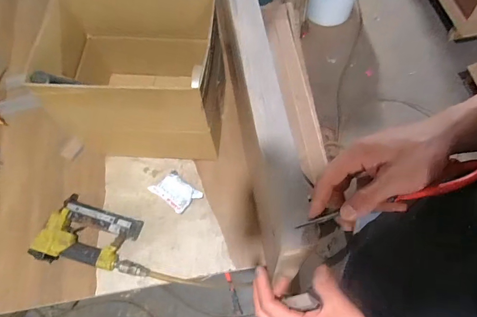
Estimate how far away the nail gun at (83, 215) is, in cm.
68.9
